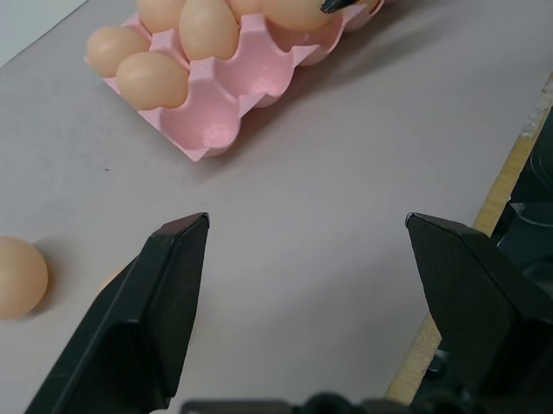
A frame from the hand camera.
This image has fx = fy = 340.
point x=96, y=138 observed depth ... 242 millimeters
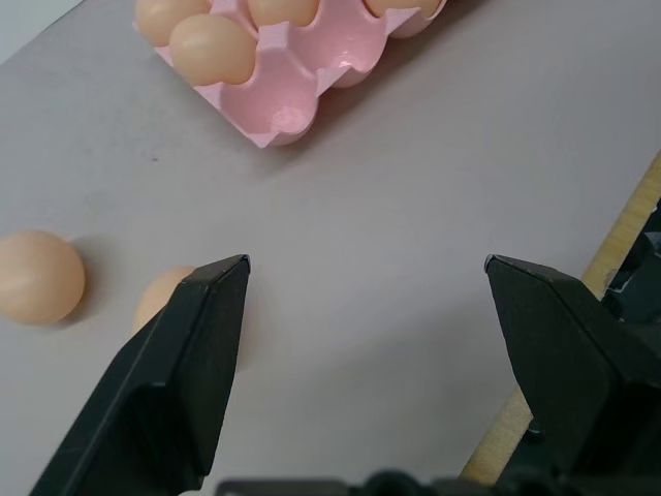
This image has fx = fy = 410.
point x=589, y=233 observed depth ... 171 millimeters
